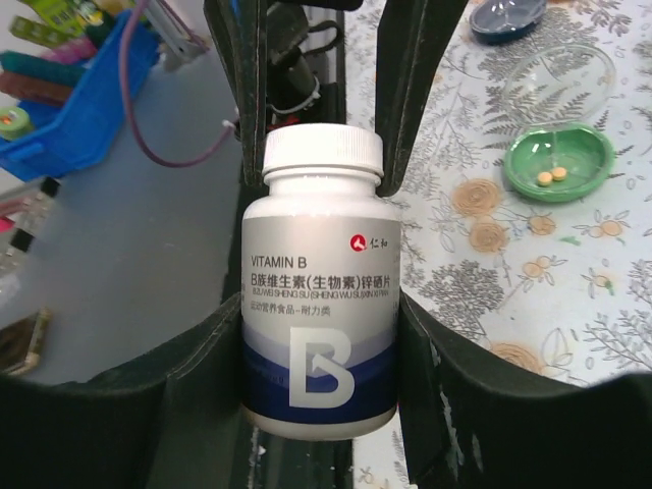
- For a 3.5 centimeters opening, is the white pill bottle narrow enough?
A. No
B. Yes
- A.
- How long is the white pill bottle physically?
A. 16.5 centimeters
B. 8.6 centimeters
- B.
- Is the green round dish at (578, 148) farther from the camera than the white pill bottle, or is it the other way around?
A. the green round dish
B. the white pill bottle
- A.
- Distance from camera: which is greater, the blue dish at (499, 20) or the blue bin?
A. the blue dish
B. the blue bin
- B.
